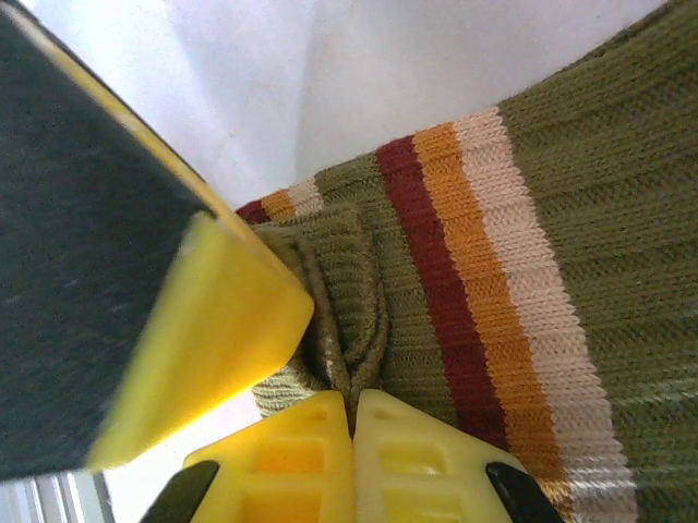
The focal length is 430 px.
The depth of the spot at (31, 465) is 50 mm.
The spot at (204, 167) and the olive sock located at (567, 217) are 115 mm apart.
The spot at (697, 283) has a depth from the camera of 72 mm.
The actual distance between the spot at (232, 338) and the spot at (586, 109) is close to 76 mm.
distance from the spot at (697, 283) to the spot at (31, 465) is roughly 101 mm
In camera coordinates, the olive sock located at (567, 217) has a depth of 82 mm.
